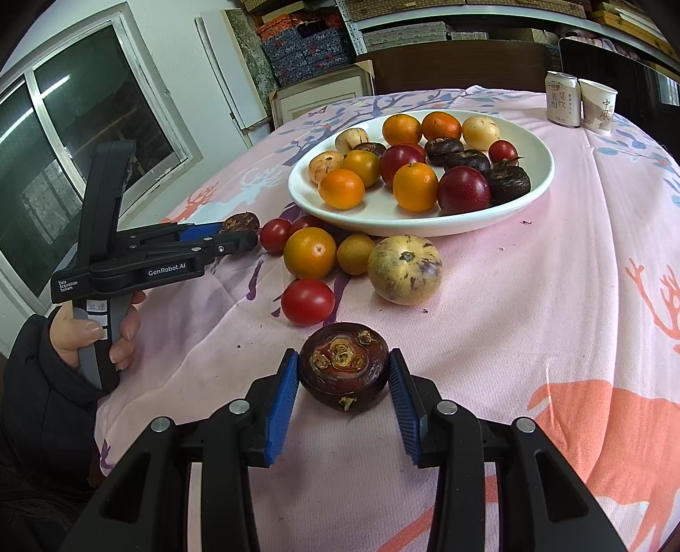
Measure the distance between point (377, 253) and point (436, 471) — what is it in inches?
4.38

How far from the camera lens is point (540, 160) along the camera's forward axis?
175mm

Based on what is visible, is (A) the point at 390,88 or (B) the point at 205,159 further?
(B) the point at 205,159

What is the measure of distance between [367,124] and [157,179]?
1.28 metres

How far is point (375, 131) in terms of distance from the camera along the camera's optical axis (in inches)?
12.55

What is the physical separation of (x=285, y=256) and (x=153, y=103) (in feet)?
4.83

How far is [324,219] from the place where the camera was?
7.38 inches

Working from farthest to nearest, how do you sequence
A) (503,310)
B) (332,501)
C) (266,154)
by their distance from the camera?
(266,154) → (503,310) → (332,501)

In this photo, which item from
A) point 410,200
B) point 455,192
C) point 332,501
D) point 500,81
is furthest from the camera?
point 500,81

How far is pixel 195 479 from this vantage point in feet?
0.32

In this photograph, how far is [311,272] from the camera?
0.18m

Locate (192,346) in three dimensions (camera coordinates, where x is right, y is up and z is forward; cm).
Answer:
(-11.6, -5.4, 18.7)

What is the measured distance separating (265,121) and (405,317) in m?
1.67

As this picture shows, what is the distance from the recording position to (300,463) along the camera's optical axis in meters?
0.11

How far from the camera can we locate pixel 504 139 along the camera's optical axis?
0.757 feet

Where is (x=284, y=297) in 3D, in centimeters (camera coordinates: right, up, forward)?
(-3.4, -1.3, 16.5)

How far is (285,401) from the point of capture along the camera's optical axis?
8.8 cm

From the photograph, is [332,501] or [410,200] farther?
[410,200]

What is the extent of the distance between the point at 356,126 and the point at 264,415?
13.72 inches

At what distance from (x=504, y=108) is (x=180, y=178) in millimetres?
1354

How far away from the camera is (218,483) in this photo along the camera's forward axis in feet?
0.14

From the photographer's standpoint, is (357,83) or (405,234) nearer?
(405,234)

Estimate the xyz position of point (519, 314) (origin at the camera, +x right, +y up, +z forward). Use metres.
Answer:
(0.097, -0.020, 0.124)
